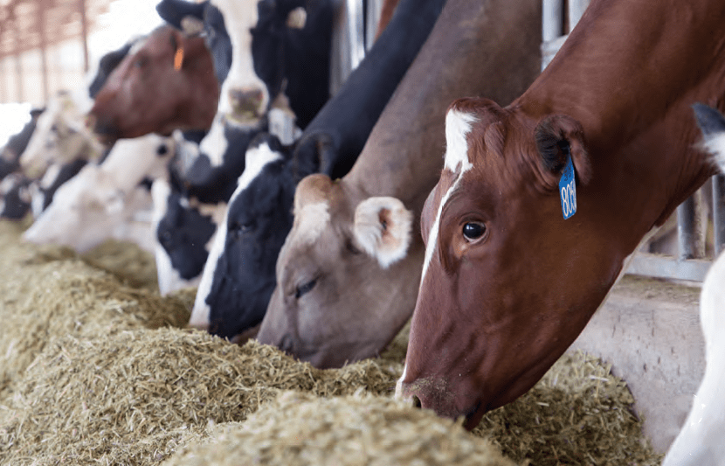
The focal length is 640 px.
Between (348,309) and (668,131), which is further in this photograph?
(348,309)

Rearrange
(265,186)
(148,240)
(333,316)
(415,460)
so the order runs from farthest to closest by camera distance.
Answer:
(148,240)
(265,186)
(333,316)
(415,460)

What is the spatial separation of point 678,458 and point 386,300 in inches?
67.6

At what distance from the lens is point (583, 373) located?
7.80 feet

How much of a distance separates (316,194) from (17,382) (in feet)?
4.96

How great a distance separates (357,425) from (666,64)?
1.41 meters

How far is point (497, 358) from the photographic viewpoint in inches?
66.9

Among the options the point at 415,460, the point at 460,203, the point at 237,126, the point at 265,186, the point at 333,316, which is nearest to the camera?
the point at 415,460

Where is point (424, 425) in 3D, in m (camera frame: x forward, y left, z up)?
(0.93, -0.09, -0.28)

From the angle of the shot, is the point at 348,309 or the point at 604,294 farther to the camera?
the point at 348,309

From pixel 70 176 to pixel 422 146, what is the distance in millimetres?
6716

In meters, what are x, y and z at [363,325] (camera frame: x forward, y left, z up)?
(2.74, -0.01, -0.40)

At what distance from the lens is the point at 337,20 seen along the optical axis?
5.17 metres

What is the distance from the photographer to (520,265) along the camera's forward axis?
1.65 m

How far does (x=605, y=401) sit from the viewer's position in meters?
2.24

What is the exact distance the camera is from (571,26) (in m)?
2.58

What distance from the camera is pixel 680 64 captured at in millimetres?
1764

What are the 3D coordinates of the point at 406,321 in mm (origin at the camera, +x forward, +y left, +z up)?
(2797, -194, -387)

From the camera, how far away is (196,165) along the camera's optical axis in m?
5.01

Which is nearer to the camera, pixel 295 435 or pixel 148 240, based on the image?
pixel 295 435

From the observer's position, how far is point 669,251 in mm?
3512

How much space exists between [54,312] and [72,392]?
1157 mm

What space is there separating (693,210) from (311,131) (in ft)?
5.82
